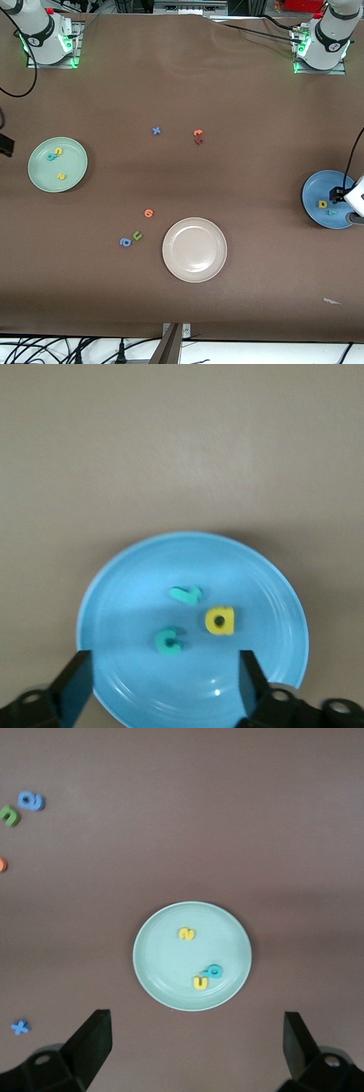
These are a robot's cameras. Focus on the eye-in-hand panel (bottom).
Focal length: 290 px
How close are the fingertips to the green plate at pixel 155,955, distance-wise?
Approximately 363 mm.

